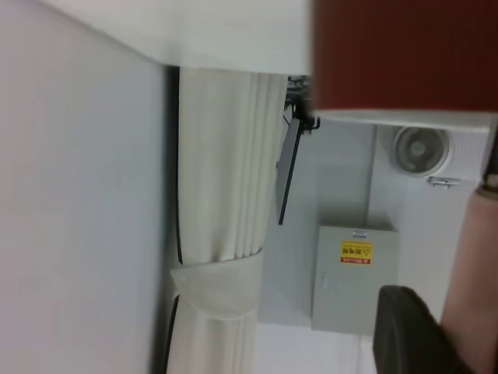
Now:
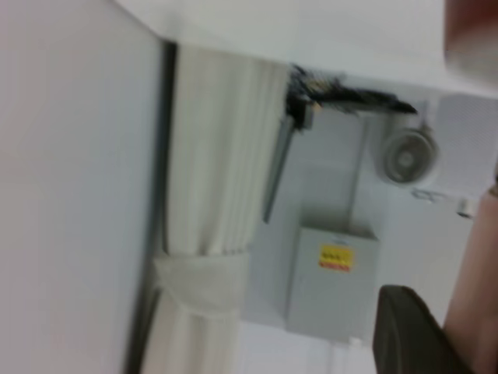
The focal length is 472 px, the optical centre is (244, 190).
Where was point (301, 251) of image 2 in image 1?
[321, 248]
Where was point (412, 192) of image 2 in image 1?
[428, 181]
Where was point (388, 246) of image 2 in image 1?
[408, 237]
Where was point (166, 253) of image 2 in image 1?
[181, 263]
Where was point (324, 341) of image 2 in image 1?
[351, 336]
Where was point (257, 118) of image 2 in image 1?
[257, 128]
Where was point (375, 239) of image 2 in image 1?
[395, 231]
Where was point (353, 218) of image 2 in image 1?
[371, 212]
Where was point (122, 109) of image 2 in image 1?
[127, 132]
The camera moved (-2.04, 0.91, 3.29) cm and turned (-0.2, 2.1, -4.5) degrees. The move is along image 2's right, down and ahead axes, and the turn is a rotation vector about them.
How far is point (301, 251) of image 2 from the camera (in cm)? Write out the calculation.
Match in image 1: (321, 248)
Lens distortion: small
Without the rotation = (321, 248) rotated by (0.2, -2.1, 4.5) degrees = (299, 251)
Shift in x = 299 - 301 = -2 px, too small to triangulate
Estimated depth: about 361.3 cm
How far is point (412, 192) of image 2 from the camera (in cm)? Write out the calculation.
Match in image 1: (428, 181)
Lens distortion: small
Without the rotation = (428, 181) rotated by (0.2, -2.1, 4.5) degrees = (409, 193)
Shift in x = 409 - 412 = -3 px, too small to triangulate
Estimated depth: about 344.5 cm
